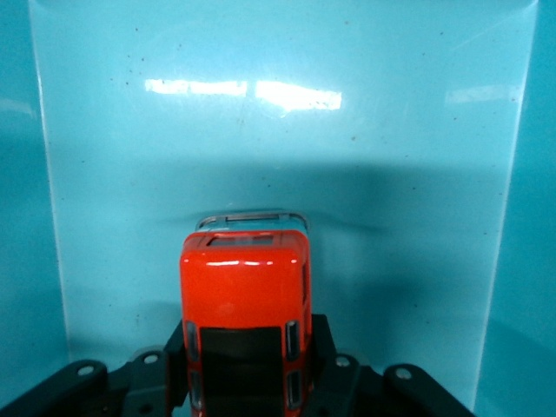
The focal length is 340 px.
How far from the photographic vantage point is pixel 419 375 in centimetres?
10.5

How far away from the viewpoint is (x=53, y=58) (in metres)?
0.152

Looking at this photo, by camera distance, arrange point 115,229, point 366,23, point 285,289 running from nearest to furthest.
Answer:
point 285,289 < point 366,23 < point 115,229

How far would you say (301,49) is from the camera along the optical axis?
0.482 feet

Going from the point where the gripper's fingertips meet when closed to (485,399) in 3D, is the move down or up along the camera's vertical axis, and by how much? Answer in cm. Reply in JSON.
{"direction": "down", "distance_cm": 3.6}

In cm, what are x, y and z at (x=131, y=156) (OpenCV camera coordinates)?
(-7.1, -2.5, 16.0)

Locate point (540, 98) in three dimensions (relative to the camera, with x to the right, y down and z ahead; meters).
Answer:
(0.109, -0.046, 0.139)

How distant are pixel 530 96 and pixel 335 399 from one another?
0.146 meters

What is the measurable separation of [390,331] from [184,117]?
0.147m

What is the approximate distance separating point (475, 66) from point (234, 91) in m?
0.106

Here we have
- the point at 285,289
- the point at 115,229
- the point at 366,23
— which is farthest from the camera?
the point at 115,229

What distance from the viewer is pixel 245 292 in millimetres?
112

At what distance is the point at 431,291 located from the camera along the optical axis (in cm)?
16.7

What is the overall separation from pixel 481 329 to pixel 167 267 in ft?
0.535

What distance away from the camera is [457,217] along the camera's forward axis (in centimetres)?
15.9

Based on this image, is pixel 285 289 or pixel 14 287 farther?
pixel 14 287

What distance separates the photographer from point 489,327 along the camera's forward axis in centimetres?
16.6

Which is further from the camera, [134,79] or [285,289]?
[134,79]

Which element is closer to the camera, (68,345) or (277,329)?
(277,329)

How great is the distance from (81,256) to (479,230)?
19.8 cm

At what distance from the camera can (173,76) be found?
0.151 metres

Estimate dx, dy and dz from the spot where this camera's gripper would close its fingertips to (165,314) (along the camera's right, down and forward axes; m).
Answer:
(-0.049, -0.005, 0.011)

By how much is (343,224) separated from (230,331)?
7.6 centimetres

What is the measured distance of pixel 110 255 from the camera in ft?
0.558

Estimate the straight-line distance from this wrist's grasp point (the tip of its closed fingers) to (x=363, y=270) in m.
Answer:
0.060

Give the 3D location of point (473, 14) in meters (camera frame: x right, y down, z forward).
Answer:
(0.082, -0.083, 0.141)

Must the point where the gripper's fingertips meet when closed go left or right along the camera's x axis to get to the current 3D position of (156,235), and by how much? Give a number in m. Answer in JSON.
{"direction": "left", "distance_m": 0.051}
